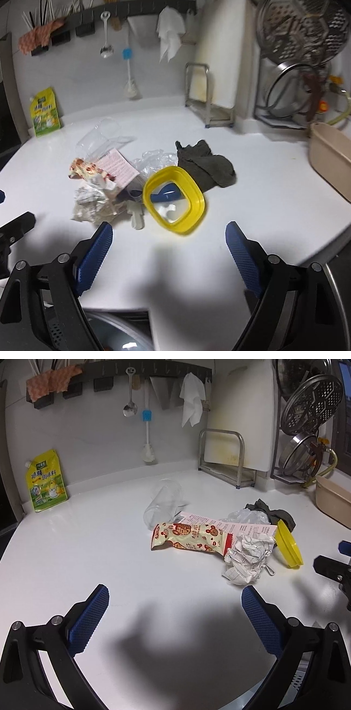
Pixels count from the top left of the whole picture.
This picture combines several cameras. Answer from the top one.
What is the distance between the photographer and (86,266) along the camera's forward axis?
0.220 ft

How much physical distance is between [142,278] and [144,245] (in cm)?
4.1

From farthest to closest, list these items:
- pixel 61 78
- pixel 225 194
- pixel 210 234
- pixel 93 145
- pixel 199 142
pixel 61 78, pixel 93 145, pixel 199 142, pixel 225 194, pixel 210 234

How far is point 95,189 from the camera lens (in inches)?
6.42

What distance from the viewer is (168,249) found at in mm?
169

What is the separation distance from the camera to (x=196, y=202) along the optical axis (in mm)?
208

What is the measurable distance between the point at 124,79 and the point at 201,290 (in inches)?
23.72

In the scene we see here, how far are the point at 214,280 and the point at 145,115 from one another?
0.495m

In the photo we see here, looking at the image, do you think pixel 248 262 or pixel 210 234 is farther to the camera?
pixel 210 234

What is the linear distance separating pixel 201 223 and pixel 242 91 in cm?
34.3

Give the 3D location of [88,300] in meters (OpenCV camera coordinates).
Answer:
(-0.088, 0.126, 0.115)

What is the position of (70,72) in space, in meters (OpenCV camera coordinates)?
(-0.361, -0.369, 0.410)

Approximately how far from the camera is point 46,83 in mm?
401

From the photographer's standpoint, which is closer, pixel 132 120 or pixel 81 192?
pixel 81 192

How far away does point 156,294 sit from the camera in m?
0.129

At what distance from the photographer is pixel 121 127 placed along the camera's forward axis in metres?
0.439

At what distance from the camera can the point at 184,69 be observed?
496 millimetres
